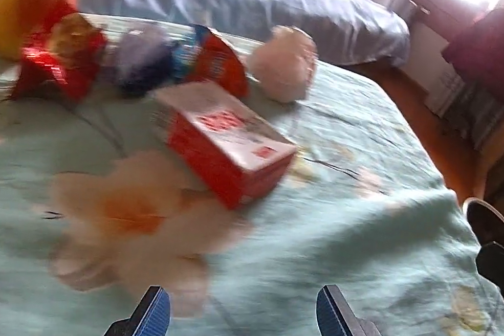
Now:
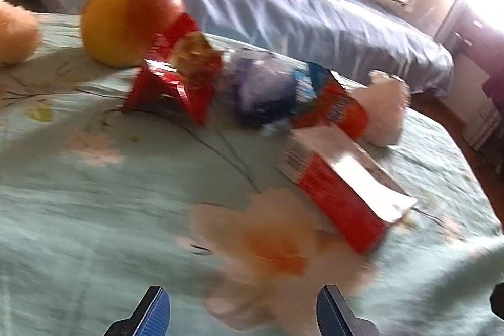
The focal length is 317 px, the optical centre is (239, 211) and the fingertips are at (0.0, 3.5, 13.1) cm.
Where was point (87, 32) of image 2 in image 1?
out of view
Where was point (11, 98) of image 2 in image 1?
out of view
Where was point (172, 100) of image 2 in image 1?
[53, 82]
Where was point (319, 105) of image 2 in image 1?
[199, 64]
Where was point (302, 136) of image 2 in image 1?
[163, 94]
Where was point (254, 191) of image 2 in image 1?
[120, 156]
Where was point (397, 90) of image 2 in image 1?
[297, 41]
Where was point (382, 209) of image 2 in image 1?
[244, 157]
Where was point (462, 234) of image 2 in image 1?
[385, 187]
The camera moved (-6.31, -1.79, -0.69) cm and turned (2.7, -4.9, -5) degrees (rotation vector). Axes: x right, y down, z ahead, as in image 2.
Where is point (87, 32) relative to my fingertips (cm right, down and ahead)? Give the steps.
In image 1: out of view, so can't triangulate
Depth by eye ≈ 21.5 cm
Right of the camera ≈ -12.9 cm
Down from the camera ≈ -15.2 cm
From the fingertips = (right, down, depth) − fingertips = (-12.9, -15.2, 21.5) − (0.0, 3.5, 13.1) = (-12.9, -18.7, 8.4) cm
Between the fingers? no
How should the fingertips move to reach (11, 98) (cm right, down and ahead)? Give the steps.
In image 1: out of view, so can't triangulate
Depth by eye ≈ 18.5 cm
Right of the camera ≈ -17.5 cm
Down from the camera ≈ -8.7 cm
From the fingertips = (right, down, depth) − fingertips = (-17.5, -8.7, 18.5) − (0.0, 3.5, 13.1) = (-17.5, -12.2, 5.4) cm
Between the fingers? no
